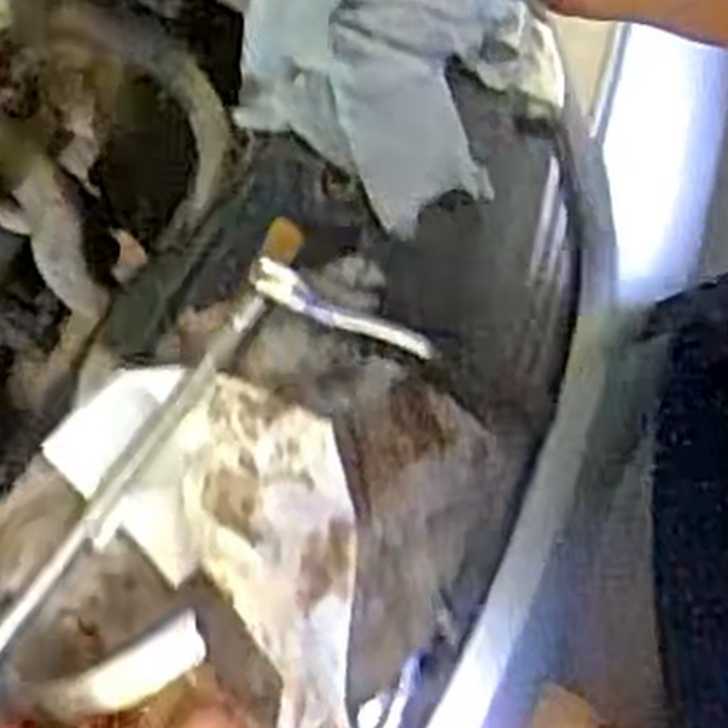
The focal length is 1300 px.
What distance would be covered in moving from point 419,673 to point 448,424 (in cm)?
15.2

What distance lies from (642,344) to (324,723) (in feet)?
1.18

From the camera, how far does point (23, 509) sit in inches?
29.76

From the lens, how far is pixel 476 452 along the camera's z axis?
32.34 inches

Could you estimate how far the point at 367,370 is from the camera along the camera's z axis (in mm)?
808

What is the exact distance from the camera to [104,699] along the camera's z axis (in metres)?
0.36

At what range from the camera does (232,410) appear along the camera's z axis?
0.75 metres

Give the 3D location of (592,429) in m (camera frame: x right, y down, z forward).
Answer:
(0.161, 0.045, 0.922)

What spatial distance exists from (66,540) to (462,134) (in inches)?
12.69

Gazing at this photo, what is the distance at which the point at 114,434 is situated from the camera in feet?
2.47

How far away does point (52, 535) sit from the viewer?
0.76 meters

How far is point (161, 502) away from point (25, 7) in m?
0.35

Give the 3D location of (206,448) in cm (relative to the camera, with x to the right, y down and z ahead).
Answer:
(-8.7, 4.5, 76.5)

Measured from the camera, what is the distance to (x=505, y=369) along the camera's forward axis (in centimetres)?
83.3

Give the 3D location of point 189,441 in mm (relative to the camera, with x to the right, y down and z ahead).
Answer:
(-97, 41, 764)

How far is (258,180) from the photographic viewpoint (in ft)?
2.79
